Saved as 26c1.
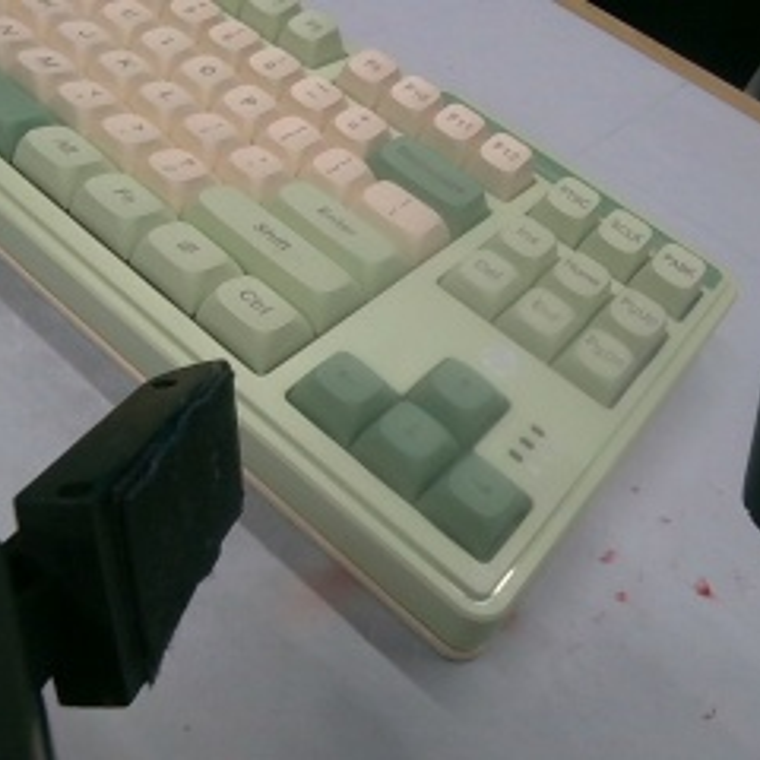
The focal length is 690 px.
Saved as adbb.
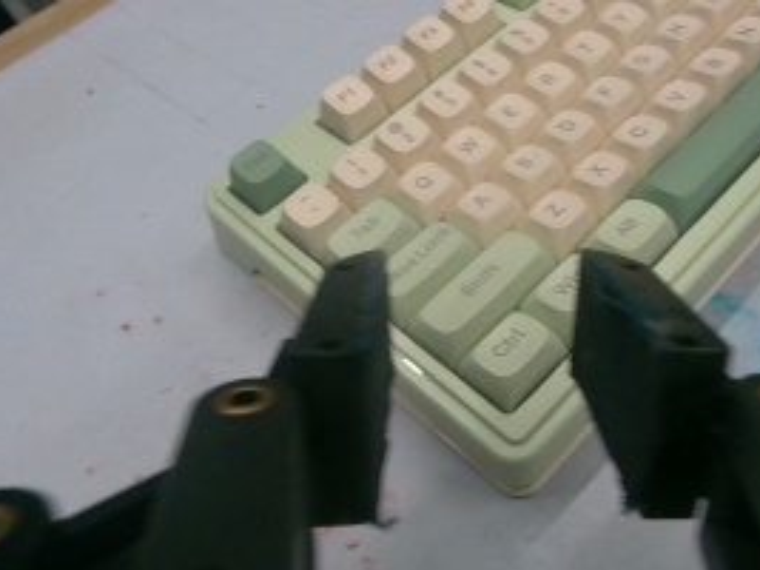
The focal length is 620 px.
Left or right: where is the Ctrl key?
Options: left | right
right
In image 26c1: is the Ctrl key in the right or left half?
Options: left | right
left
